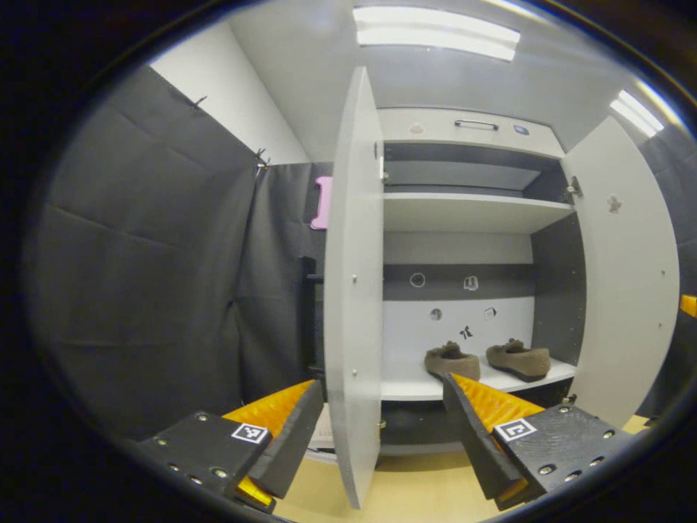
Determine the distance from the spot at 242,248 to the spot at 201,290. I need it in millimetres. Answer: It comes to 408 millimetres.
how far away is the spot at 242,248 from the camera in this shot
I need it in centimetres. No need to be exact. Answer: Looks like 121 centimetres.
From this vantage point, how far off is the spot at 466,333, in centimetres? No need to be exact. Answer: The depth is 66 centimetres.
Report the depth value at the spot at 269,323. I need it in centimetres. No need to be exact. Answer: The camera is 114 centimetres from the spot at 269,323.
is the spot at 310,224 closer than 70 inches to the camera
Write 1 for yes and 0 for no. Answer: 1
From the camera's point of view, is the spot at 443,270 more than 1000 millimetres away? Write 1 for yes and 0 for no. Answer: 0
